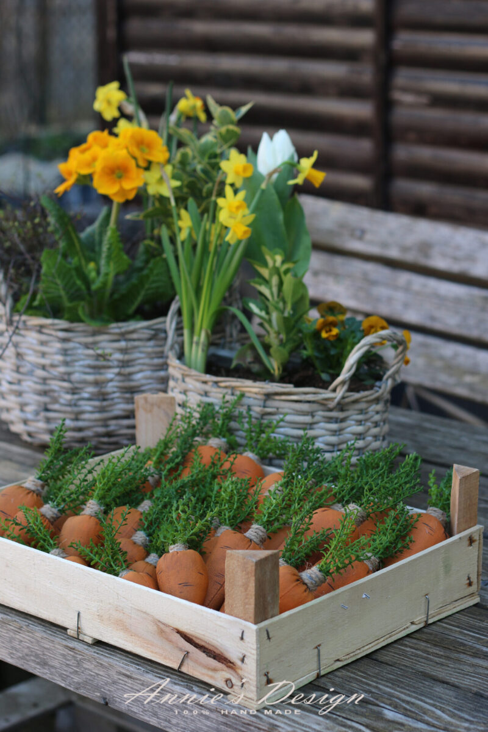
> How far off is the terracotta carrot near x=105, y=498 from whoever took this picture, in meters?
about 1.130 m
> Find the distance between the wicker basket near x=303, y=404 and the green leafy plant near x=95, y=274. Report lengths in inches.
about 11.8 in
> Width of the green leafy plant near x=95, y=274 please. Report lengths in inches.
about 5.5 in
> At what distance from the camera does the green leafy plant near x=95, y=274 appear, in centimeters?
about 140.8 cm
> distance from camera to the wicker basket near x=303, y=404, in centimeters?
about 125.9 cm
